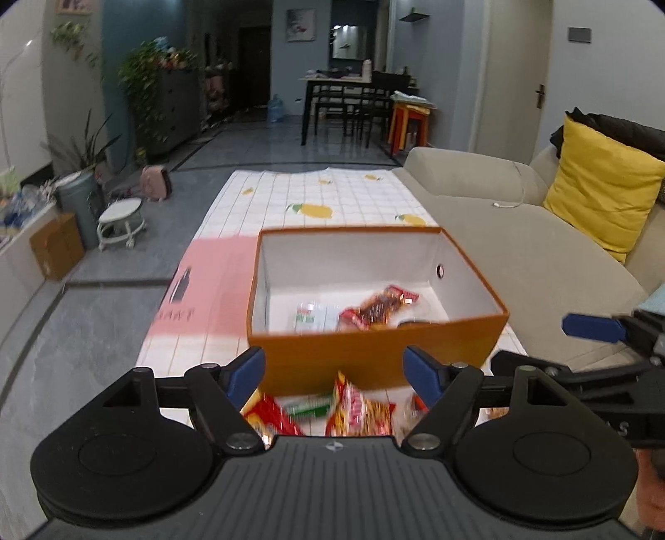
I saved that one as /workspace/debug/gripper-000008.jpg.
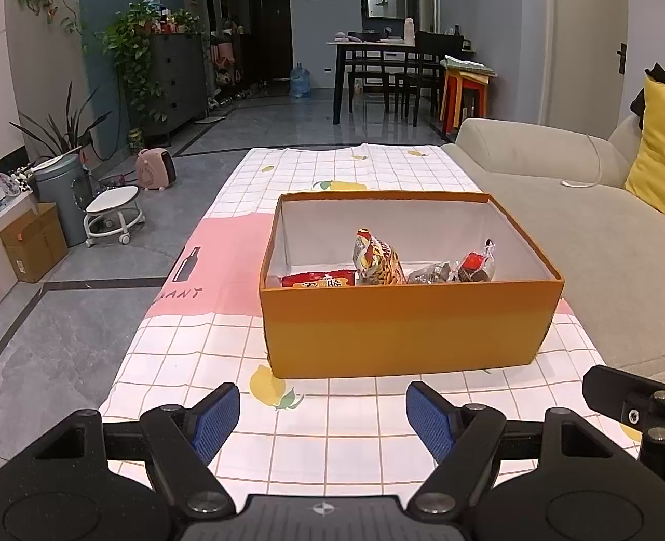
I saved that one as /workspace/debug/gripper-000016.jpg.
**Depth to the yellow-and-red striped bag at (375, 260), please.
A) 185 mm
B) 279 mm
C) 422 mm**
C)

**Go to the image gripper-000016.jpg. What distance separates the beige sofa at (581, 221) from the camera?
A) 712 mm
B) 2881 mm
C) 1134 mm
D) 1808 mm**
A)

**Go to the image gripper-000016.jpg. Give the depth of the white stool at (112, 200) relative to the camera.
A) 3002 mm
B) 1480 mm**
B)

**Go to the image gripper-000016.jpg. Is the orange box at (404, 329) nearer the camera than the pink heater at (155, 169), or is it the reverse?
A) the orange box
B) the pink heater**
A)

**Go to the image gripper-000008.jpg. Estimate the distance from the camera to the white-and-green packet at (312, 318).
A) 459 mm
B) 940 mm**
A)

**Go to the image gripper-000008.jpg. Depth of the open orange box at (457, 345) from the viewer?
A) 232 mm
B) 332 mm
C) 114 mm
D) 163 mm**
B)

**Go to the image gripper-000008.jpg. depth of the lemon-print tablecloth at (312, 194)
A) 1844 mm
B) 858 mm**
B)

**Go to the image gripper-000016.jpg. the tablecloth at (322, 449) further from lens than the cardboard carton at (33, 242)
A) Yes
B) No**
B)

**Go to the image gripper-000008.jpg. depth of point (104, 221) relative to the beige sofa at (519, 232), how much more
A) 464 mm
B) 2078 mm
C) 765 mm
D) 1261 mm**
A)

